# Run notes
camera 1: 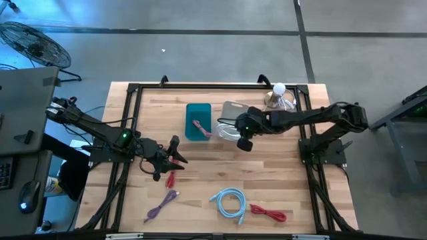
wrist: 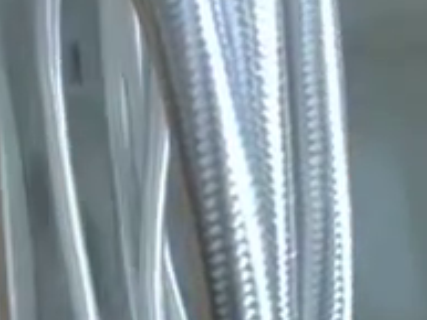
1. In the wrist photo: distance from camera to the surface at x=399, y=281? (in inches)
8.6
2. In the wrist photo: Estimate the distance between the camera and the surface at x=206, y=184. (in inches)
2.8
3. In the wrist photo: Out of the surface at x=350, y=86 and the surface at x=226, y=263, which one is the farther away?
surface at x=350, y=86
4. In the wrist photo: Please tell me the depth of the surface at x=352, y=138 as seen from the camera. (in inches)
9.1
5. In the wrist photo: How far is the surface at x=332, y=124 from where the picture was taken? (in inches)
3.0
